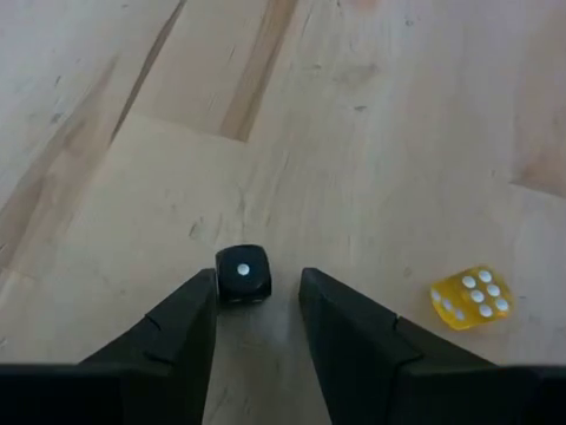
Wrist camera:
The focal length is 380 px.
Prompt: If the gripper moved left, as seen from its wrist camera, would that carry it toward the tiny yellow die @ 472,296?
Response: no

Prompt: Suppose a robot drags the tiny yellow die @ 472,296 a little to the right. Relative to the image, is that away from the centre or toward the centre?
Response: away from the centre

